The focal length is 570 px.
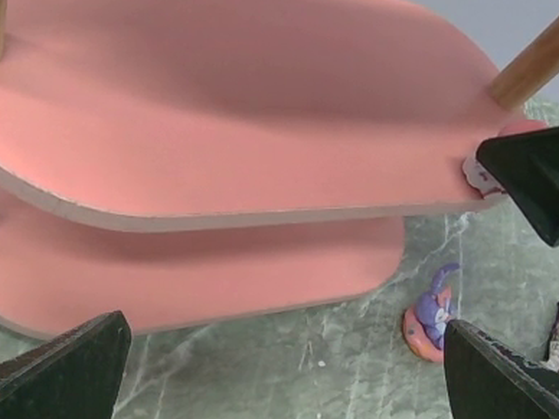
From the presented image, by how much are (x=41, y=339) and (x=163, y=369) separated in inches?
3.49

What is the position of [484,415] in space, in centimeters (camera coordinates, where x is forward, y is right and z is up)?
(10.8, 4.1, -4.1)

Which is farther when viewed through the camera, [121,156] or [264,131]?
[264,131]

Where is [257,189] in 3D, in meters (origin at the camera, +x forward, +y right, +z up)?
(0.280, -0.011, 0.009)

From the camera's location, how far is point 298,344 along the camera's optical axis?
473 millimetres

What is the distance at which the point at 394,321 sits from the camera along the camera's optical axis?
53.2 centimetres

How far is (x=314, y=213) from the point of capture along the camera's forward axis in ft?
0.97

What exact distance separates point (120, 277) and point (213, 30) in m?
0.18

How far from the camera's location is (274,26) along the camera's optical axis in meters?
0.35

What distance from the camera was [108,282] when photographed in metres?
0.40

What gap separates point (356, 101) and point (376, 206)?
0.08 meters

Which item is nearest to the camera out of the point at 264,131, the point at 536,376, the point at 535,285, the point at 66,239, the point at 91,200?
the point at 536,376

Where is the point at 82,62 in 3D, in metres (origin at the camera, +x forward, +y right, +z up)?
(0.274, -0.092, 0.068)

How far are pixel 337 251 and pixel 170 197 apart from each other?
27.5cm

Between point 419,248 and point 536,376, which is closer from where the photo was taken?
point 536,376

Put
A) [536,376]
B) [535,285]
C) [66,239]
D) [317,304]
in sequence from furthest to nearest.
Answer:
1. [535,285]
2. [317,304]
3. [66,239]
4. [536,376]

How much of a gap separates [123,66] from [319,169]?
0.363 feet

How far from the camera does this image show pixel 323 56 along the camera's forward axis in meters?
0.36

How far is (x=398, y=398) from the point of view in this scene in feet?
1.60

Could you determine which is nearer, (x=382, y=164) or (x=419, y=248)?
(x=382, y=164)

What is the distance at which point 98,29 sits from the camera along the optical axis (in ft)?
0.95

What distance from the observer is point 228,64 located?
0.32m

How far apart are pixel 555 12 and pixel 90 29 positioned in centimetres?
68.1
